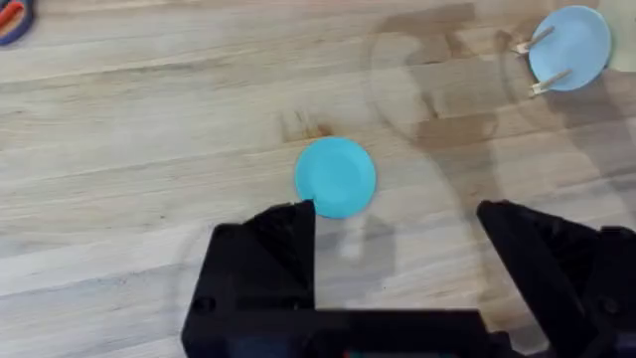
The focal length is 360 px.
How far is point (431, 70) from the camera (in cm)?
55.8
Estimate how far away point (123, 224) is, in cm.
47.5
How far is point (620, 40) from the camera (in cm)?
46.9
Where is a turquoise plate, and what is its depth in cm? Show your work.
Position in the image: (336, 178)
Opposite edges: (294, 177), (376, 177)
Apparent size = 376 - 294 = 82 px
Physical size ≈ 11.6 cm
Distance from the camera = focal length · physical size / apparent size = 360 · 11.6 / 82 = 50.9 cm
